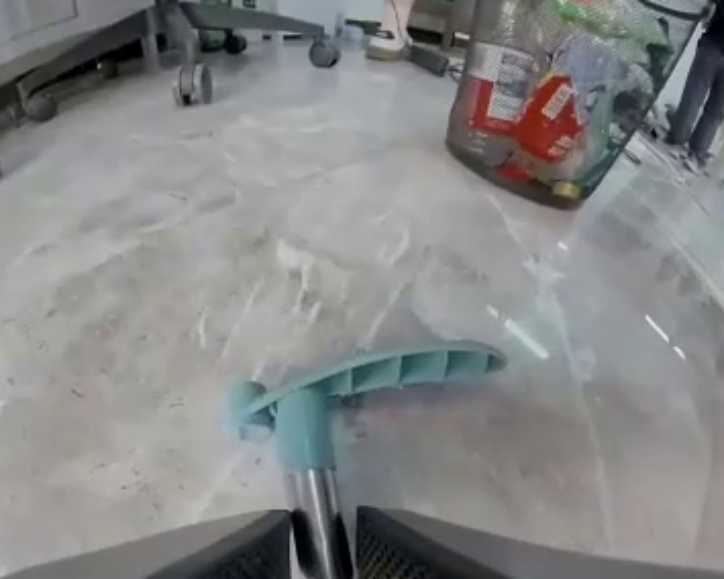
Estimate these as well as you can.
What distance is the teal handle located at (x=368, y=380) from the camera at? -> Around 10.9 cm
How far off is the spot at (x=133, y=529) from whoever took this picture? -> Around 8.1 cm
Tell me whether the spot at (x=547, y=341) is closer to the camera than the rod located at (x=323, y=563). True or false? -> False
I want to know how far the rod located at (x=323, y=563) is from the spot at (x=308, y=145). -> Around 37.0 cm
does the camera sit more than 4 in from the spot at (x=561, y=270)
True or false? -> True
